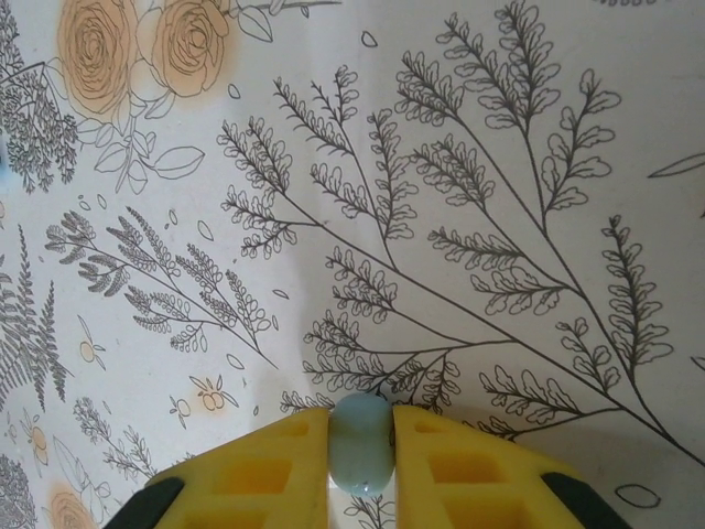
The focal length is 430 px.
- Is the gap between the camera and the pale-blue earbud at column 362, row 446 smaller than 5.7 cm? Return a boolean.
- false
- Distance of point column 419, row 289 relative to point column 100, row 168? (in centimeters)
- about 11.2 cm
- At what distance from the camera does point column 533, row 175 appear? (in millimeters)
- about 75 mm
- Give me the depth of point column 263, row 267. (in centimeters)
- about 10.9 cm
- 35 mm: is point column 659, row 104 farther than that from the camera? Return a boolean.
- true
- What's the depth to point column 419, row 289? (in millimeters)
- about 89 mm
